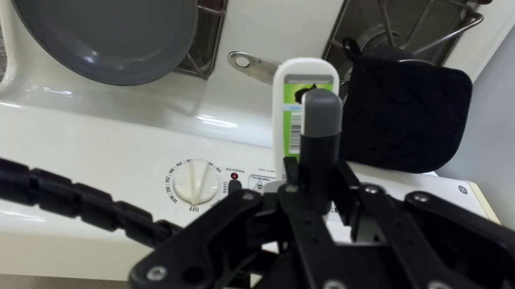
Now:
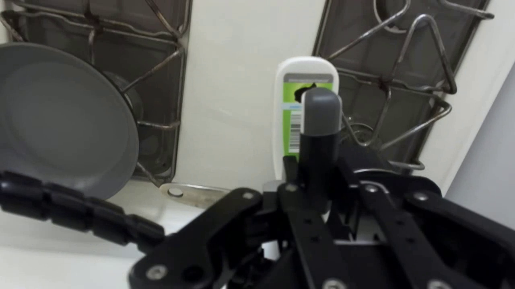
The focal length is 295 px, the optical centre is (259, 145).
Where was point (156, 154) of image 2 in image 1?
[198, 45]
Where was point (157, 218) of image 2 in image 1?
[192, 113]
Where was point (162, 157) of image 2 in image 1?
[203, 49]
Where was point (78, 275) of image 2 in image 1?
[143, 139]
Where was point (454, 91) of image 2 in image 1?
[489, 1]
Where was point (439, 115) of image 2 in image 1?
[471, 24]
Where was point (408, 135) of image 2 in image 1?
[438, 42]
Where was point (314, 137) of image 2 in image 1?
moved
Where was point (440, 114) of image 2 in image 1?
[471, 23]
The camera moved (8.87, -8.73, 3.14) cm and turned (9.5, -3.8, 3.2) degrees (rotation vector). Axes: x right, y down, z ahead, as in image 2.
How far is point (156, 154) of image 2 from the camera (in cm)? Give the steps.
In image 1: (198, 45)
Lens distortion: small
Without the rotation = (198, 45) rotated by (-9.5, 3.8, -3.2) degrees = (216, 101)
Disparity in x = 216 - 156 = 60 px
Pixels from centre = 216 - 259 = -43 px
Depth = (focal length * move right - pixels from centre * move ahead) / disparity = (295 * 8.87 - (-43) * 3.14) / 60 = (2616.65 - (-135.02)) / 60 = 2751.67 / 60 = 45.9 cm
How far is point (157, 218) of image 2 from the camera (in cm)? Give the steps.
In image 1: (192, 113)
Lens distortion: small
Without the rotation = (192, 113) rotated by (-9.5, 3.8, -3.2) degrees = (212, 165)
Disparity in x = 212 - 157 = 55 px
Pixels from centre = 212 - 259 = -47 px
Depth = (focal length * move right - pixels from centre * move ahead) / disparity = (295 * 8.87 - (-47) * 3.14) / 55 = (2616.65 - (-147.58)) / 55 = 2764.23 / 55 = 50.3 cm
